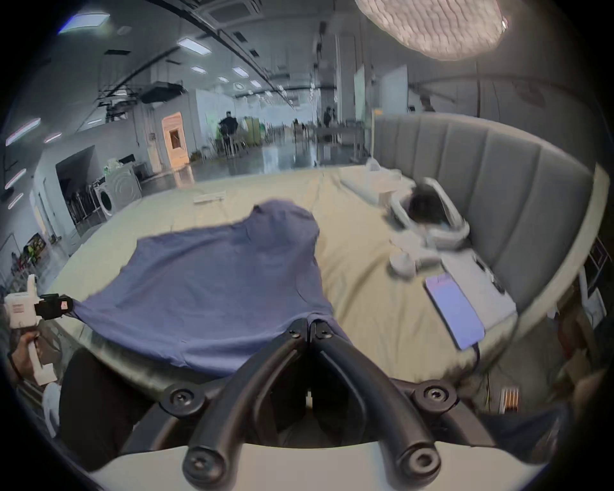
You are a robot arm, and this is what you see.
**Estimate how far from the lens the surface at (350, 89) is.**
4.14 metres

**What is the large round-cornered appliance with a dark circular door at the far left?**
It looks like a white front-loading washing machine.

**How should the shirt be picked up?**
Pinch the fabric gently at its edge or corner and lift slowly so it doesn't bunch up or snag.

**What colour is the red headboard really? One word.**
Grey

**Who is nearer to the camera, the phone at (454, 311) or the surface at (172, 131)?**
the phone at (454, 311)

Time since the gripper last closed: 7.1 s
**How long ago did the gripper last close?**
The gripper last closed 7.1 seconds ago.

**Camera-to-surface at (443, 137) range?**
0.41 metres

